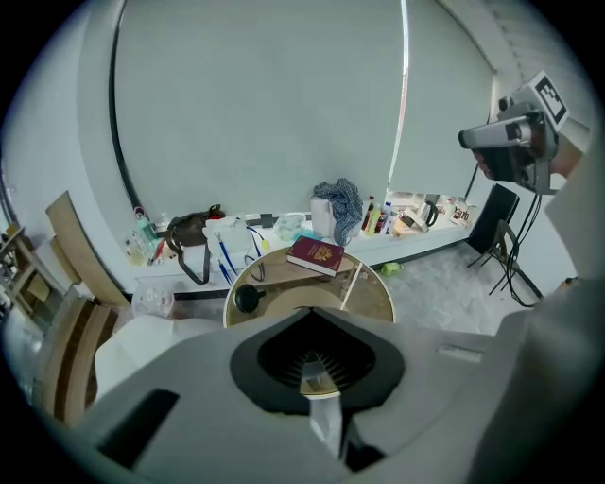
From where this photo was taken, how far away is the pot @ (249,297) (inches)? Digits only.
17.0
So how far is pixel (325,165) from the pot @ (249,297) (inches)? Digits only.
29.5
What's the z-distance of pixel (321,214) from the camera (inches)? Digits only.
31.5
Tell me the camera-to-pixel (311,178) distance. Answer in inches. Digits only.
30.8
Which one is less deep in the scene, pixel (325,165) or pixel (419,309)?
pixel (325,165)
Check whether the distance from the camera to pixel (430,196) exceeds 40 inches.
yes
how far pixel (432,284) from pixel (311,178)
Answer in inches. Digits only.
56.3
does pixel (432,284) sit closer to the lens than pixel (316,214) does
no
